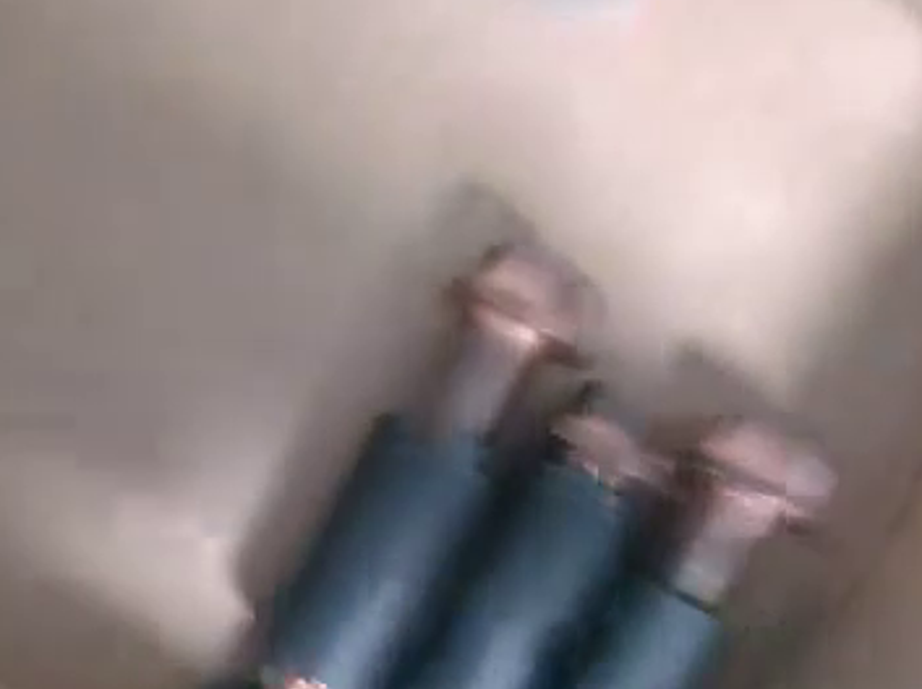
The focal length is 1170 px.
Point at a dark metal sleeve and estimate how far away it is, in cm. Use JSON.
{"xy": [364, 598], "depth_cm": 15.6}
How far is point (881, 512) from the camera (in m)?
0.170
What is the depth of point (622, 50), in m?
0.162
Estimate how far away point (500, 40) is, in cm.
15.9
